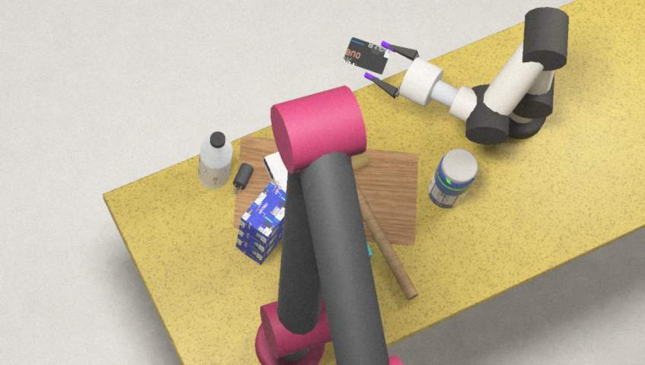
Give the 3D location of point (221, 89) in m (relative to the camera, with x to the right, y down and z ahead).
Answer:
(-0.261, -0.241, 3.682)

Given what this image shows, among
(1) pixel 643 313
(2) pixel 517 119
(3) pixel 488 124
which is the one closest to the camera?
(3) pixel 488 124

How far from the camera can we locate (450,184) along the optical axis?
110.87 inches

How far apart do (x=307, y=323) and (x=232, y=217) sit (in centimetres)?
39.8

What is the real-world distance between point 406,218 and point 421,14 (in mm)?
1062

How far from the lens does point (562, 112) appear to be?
305.1 centimetres

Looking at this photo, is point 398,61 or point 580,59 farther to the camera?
point 398,61

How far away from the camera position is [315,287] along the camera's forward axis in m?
2.442

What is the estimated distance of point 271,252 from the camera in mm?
2857

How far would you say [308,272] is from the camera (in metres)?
2.379

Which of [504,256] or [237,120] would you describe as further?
[237,120]

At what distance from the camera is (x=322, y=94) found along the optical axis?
2.053 m

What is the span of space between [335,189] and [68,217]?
5.245 ft

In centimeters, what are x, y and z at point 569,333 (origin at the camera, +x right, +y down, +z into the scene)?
(61.6, 37.7, 354.6)

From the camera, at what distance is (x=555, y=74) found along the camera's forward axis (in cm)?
308.4

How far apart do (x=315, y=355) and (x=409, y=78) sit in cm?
57.4

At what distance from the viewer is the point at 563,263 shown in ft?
9.599
